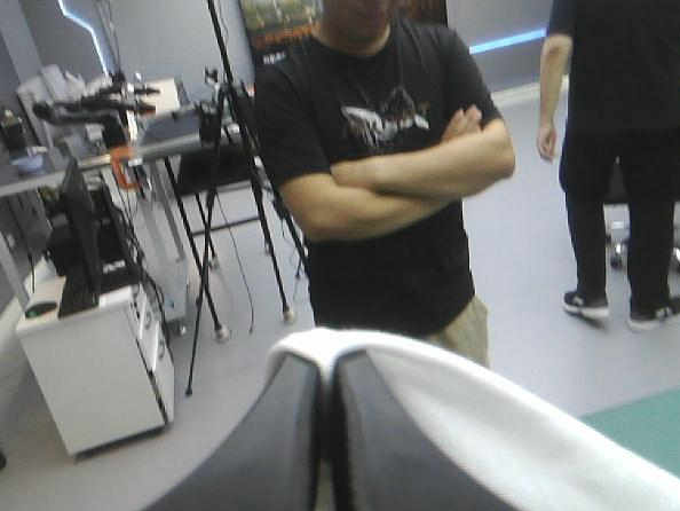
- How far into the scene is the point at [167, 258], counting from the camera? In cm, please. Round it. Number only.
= 299
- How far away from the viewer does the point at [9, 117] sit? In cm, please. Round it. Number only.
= 276
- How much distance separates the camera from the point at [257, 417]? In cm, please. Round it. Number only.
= 9
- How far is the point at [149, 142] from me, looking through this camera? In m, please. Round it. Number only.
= 2.41
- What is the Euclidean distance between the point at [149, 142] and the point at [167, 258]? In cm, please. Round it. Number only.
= 77
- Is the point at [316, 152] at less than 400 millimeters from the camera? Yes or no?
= no
